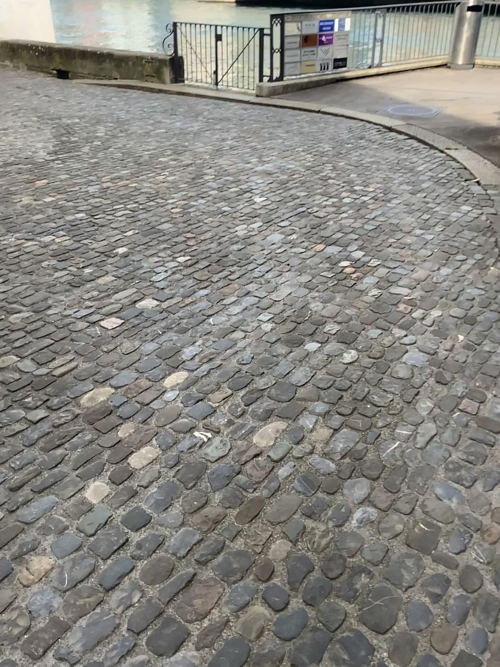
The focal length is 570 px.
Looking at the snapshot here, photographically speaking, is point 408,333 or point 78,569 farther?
point 408,333

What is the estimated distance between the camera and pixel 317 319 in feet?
9.92

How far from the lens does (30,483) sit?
198cm

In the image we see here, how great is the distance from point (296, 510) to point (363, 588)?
1.10 ft

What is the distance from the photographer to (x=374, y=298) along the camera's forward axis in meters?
3.25

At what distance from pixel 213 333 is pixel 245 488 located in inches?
42.2

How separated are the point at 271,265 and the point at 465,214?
190 centimetres

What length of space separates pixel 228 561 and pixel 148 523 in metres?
0.30

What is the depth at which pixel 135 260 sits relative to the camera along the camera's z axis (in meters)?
3.67

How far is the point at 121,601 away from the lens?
5.27 ft

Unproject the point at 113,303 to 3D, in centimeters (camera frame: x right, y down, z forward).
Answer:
(-76, -17, 316)

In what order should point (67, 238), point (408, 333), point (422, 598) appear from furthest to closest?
point (67, 238), point (408, 333), point (422, 598)

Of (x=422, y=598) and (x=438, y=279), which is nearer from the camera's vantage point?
(x=422, y=598)

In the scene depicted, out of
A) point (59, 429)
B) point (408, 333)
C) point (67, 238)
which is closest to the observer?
point (59, 429)

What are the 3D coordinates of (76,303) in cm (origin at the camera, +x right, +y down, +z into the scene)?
(-97, -17, 316)

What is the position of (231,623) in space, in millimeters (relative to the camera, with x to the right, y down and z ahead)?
(-50, 786, 1563)

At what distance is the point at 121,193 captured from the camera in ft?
16.1

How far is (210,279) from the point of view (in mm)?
3436

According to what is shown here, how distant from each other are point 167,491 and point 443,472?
0.99 metres

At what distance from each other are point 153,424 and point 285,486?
0.60 meters

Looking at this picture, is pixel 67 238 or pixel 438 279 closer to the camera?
pixel 438 279

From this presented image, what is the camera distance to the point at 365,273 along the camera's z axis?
3534mm

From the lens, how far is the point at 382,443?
2197 millimetres
